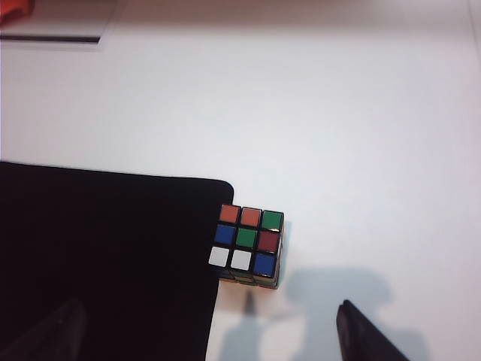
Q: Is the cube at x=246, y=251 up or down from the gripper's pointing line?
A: down
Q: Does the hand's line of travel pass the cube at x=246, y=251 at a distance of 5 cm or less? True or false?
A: false
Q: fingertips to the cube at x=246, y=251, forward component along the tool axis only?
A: 14.8 cm
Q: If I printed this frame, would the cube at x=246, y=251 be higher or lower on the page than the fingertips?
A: higher
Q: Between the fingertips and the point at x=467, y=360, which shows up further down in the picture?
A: the point at x=467, y=360
